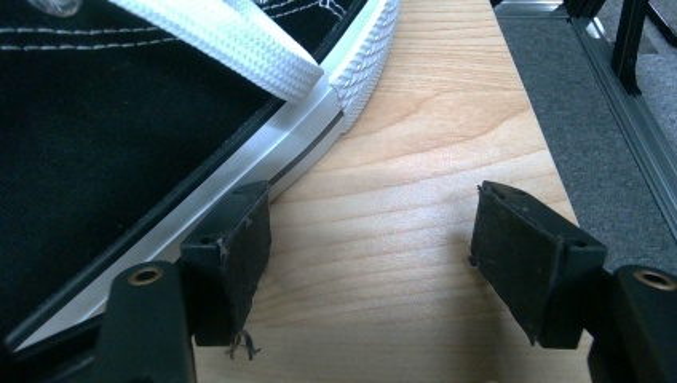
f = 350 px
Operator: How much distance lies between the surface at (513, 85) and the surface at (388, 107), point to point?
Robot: 2.1 in.
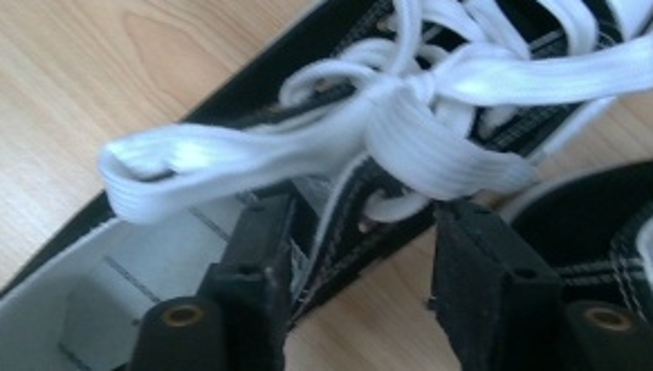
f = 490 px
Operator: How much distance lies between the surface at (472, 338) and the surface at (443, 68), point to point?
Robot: 2.4 in.
